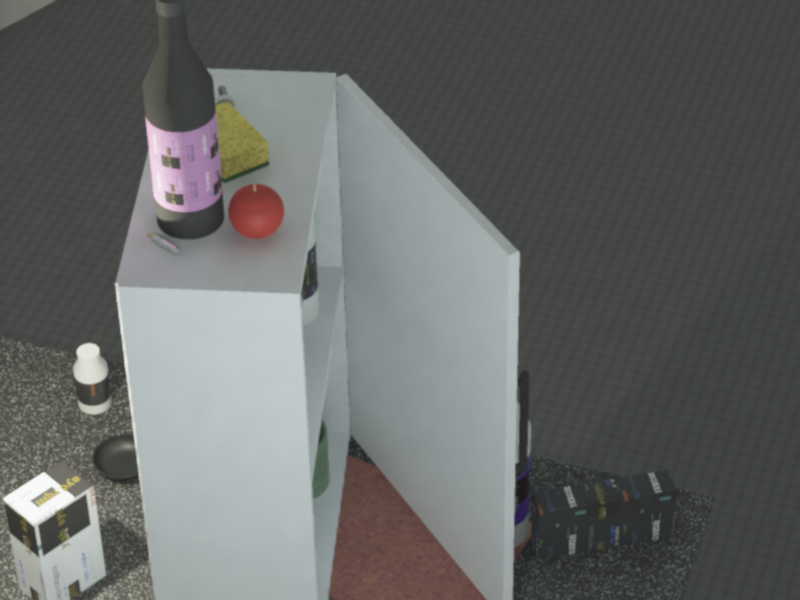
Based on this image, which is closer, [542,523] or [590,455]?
[542,523]

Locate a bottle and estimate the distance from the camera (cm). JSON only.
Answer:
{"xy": [92, 380], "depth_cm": 336.8}

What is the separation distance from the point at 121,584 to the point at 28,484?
196 mm

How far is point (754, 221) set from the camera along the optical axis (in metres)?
5.08

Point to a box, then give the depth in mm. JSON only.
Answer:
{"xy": [55, 535], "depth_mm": 3069}

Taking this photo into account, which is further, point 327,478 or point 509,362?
point 327,478

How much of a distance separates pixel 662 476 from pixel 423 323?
16.09 inches

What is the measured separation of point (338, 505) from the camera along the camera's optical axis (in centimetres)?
325.4

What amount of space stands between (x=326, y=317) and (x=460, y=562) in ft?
1.21

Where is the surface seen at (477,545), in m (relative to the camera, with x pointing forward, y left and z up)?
(3.102, -0.097, -0.308)

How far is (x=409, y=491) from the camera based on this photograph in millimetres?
3246

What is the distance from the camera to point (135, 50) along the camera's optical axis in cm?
556.1

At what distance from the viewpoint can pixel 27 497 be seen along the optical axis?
3.06 meters

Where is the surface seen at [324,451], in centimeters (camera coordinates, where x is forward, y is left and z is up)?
(323.0, 9.9, -19.8)

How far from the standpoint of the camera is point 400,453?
3.23 m

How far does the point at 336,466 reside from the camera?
10.854 feet

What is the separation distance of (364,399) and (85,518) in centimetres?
41.4

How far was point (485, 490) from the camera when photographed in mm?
3014

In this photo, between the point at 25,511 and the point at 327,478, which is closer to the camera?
the point at 25,511
